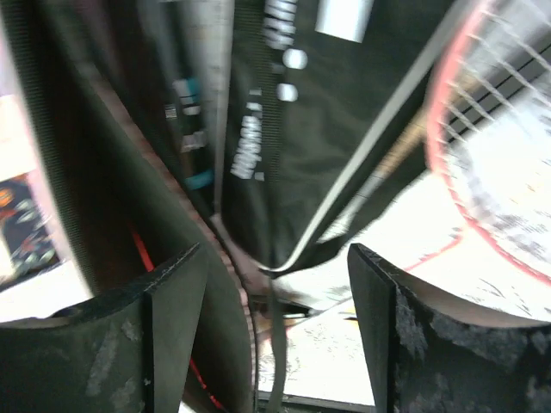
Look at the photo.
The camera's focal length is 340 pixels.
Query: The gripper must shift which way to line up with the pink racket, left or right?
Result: right
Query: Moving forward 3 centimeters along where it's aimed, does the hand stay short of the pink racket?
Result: Yes.
